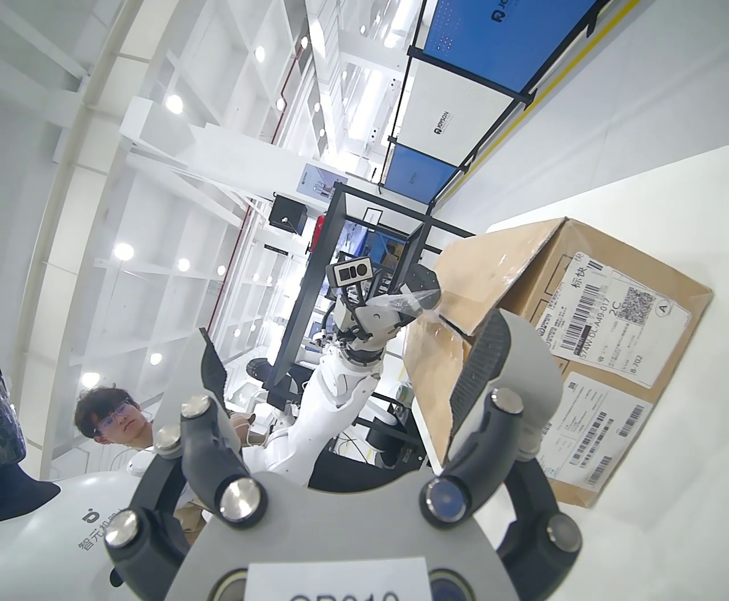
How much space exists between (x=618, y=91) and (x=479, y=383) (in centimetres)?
206.6

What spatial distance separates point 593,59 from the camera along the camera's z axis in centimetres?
149.7

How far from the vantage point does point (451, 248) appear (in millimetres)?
477

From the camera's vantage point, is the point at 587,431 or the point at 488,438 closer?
the point at 488,438

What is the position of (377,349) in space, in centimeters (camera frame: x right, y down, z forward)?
(3.5, 6.7, 38.3)

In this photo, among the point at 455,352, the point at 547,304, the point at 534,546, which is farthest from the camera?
the point at 455,352

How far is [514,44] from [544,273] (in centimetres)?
283.6

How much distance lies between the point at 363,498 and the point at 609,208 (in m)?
0.505

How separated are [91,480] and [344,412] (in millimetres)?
401

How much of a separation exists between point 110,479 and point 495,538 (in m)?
0.587

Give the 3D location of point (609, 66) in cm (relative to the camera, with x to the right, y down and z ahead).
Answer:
(146.1, -134.1, 132.4)

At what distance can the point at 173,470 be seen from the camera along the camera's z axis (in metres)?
0.073

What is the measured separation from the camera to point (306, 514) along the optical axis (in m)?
0.060

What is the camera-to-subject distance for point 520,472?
0.074 meters

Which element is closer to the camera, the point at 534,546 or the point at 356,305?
the point at 534,546

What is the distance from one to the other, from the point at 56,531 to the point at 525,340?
21.51 inches

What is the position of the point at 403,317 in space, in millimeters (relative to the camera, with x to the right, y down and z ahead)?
(66, 21, 358)

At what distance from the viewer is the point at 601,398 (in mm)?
225

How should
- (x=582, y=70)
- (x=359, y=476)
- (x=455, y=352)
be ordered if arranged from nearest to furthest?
1. (x=455, y=352)
2. (x=359, y=476)
3. (x=582, y=70)

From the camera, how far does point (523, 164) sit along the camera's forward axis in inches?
81.61

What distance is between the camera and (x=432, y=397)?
33.4cm

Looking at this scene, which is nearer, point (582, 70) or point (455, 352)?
point (455, 352)

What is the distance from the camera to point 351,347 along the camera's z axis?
14.81 inches
